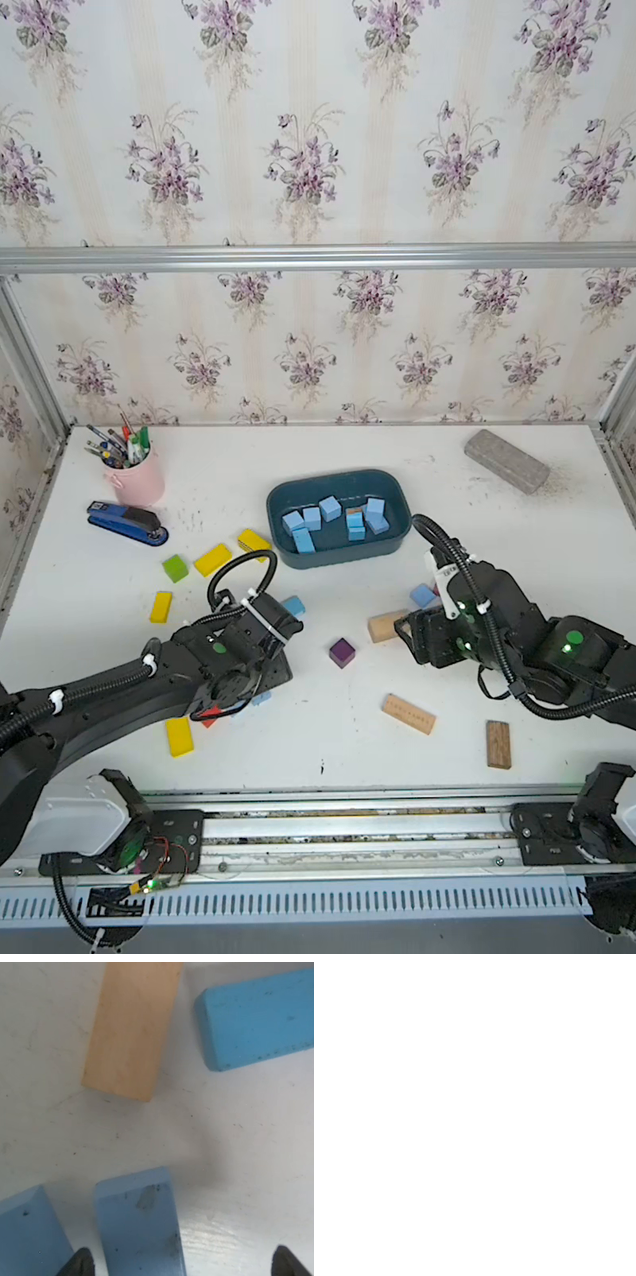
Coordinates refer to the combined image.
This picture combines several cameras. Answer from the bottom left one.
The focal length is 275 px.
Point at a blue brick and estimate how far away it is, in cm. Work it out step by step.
Pixel: (142, 1259)
Opposite edges: (107, 1266), (182, 1251)
Size in the image = √((182 - 107)² + (1266 - 1251)²) = 76 px
Real size ≈ 2.9 cm
Distance from the camera = focal length · real size / size in the image = 275 · 2.9 / 76 = 10.5 cm
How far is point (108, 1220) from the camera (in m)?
0.099
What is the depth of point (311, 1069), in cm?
12.4
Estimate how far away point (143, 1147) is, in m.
0.113
